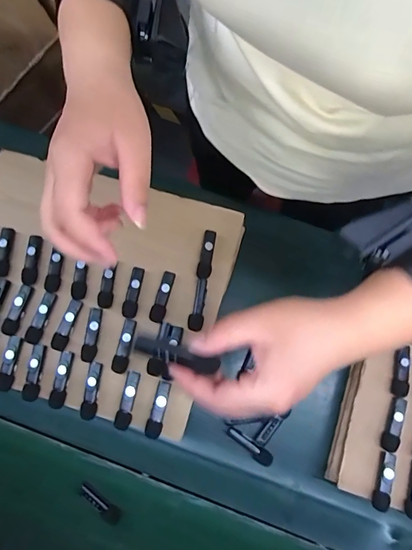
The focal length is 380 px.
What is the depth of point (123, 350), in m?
0.461
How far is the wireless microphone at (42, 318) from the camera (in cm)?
47.2
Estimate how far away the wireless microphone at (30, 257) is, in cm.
48.9
